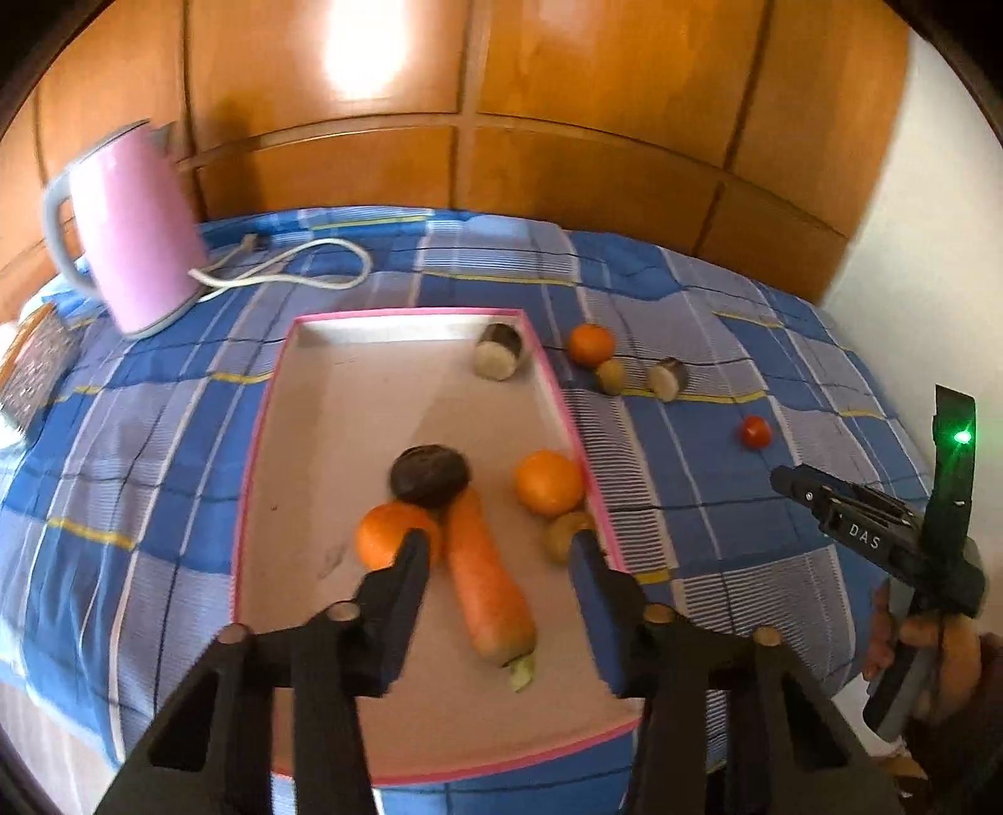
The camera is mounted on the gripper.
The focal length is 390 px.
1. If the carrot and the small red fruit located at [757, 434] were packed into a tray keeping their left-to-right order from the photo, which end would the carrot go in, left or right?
left
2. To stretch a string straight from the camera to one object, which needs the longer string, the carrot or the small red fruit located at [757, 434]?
the small red fruit
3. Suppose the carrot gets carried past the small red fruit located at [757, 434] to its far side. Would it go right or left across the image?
right
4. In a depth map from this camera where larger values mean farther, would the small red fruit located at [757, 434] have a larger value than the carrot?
yes
